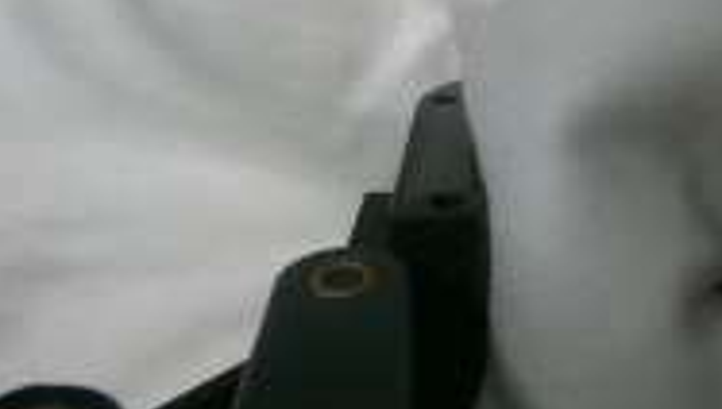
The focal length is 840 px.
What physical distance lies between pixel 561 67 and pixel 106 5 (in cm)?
7.8

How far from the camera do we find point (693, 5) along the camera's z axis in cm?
6.2

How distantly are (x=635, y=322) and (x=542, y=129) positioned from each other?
0.057 ft

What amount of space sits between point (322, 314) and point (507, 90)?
0.024 meters

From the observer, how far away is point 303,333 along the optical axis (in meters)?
0.067

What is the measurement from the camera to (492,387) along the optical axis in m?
0.076

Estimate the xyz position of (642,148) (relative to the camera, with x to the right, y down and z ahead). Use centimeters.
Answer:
(2.3, -0.5, 6.7)

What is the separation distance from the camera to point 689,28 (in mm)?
63

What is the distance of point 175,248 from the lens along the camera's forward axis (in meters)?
0.108

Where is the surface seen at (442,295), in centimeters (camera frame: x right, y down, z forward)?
(0.7, 0.8, 7.6)

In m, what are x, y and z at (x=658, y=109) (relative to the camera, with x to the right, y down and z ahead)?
(0.024, -0.008, 0.066)

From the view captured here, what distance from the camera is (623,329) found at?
0.218ft

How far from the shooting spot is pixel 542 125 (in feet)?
0.221

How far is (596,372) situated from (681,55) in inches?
1.04

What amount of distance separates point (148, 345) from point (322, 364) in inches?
2.04

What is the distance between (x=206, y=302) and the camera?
0.353 feet

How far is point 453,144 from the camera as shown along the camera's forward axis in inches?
3.35
